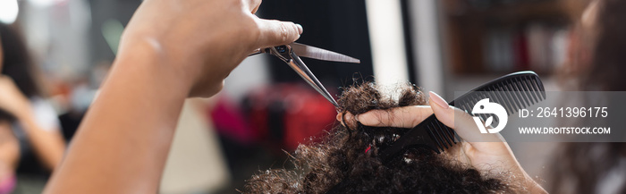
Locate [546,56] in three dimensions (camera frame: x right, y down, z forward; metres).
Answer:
(1.11, -0.19, 2.08)

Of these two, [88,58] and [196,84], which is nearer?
[196,84]

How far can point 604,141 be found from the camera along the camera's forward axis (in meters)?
1.04

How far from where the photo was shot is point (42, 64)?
8.06 feet

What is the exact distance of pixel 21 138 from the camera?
6.63ft

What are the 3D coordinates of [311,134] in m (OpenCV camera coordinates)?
(-0.01, 0.21, 2.46)

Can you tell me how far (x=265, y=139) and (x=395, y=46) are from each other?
0.95 m

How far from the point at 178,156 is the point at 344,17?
1181 millimetres

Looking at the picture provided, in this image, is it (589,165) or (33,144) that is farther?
(33,144)

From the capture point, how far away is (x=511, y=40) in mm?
2189

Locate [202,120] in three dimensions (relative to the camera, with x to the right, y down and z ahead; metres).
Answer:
(-0.59, 0.12, 2.36)

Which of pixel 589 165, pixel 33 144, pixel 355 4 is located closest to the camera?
pixel 589 165

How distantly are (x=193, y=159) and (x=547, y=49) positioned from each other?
1832mm

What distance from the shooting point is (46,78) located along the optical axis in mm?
2459

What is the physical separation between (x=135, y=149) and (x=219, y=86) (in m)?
0.16

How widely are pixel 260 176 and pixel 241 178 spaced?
80.1 inches

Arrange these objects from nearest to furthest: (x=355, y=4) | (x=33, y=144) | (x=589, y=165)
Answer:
1. (x=589, y=165)
2. (x=33, y=144)
3. (x=355, y=4)

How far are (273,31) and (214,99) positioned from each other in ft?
6.68

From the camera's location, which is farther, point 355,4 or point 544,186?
point 355,4

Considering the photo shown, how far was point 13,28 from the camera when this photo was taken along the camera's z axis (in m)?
2.18

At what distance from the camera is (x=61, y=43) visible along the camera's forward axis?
253 cm

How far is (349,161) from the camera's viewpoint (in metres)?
0.61

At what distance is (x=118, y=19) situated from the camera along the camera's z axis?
259 centimetres
